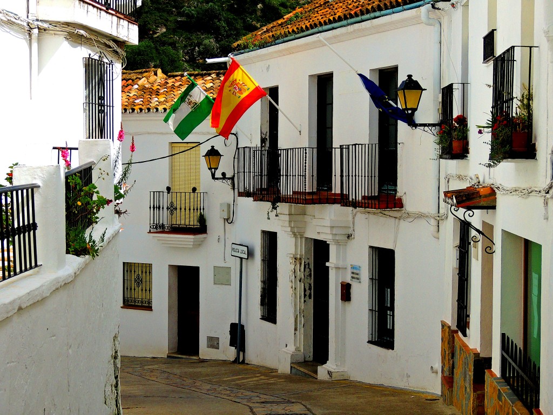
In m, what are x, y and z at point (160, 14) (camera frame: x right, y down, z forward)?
(-5.08, -8.43, 35.12)

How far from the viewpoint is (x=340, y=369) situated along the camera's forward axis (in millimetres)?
14391

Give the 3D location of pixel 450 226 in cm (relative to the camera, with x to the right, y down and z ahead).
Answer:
(247, 27, 1145)

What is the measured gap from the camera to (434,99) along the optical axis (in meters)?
12.1

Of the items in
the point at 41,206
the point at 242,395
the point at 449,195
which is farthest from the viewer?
the point at 242,395

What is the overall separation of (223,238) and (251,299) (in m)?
1.64

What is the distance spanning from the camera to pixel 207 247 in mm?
18641

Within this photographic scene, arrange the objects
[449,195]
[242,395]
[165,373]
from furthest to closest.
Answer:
[165,373] → [242,395] → [449,195]

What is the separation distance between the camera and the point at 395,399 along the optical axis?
11531 mm

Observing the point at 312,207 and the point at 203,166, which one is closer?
the point at 312,207

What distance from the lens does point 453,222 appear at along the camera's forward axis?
11242 millimetres

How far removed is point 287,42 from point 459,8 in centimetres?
546

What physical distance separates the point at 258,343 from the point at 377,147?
5850 millimetres

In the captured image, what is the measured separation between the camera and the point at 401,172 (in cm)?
1305

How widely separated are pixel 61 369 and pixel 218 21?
2949 cm

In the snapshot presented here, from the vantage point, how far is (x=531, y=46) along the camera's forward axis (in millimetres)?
6879

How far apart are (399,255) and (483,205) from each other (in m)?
4.66

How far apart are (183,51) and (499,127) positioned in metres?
27.9

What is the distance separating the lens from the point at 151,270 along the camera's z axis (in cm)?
1923

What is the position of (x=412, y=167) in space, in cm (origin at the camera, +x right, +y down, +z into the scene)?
(216, -64, 1277)

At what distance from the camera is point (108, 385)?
29.2ft

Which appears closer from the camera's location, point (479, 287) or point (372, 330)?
point (479, 287)

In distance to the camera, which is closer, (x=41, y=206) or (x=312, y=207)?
(x=41, y=206)
